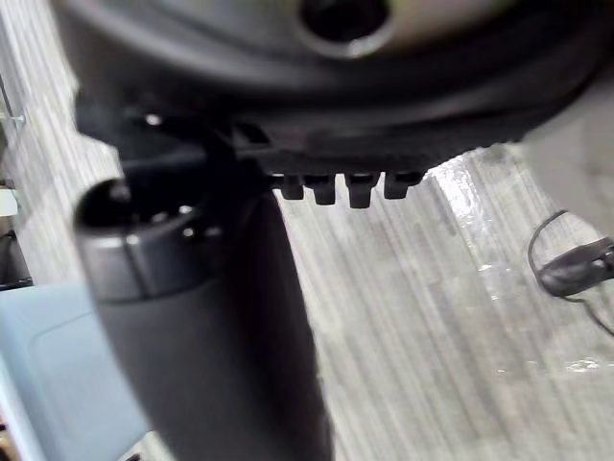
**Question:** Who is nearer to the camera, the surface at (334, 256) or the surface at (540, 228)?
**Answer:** the surface at (540, 228)

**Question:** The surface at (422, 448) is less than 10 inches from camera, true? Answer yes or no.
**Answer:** no

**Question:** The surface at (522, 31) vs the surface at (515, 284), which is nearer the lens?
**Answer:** the surface at (522, 31)

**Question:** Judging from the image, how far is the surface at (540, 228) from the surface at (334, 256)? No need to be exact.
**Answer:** approx. 17 inches

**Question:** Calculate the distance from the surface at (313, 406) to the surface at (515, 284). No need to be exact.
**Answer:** approx. 26 inches

